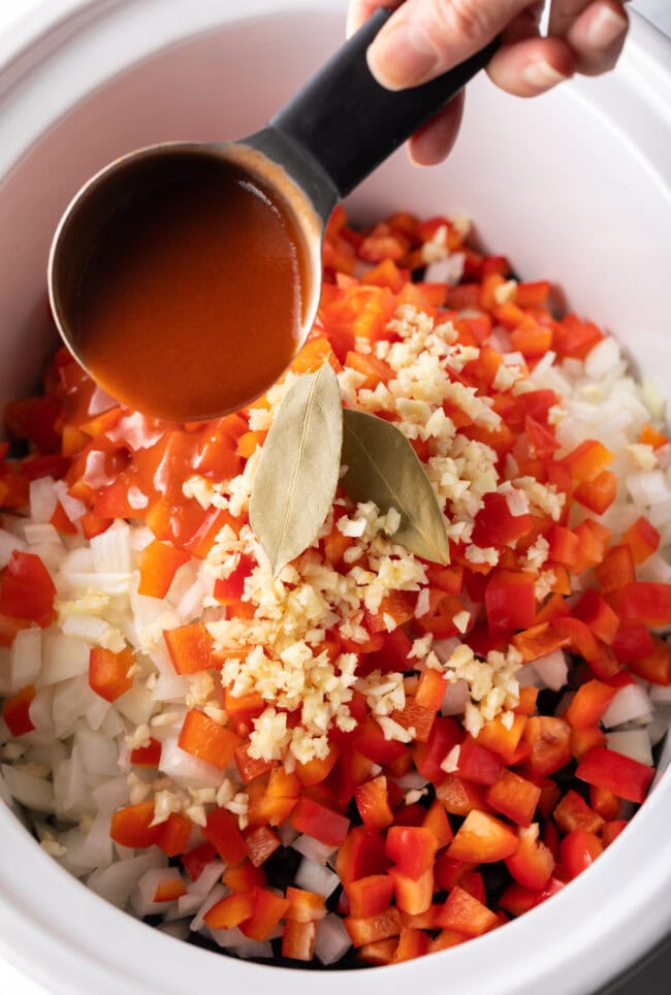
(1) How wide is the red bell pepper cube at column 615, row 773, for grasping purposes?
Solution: 11 mm
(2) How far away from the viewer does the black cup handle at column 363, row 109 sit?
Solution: 364 mm
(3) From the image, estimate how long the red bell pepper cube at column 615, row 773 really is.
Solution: 20 mm
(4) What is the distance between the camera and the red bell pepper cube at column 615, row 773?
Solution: 395 mm
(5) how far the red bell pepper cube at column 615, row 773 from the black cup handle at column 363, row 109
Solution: 190 mm
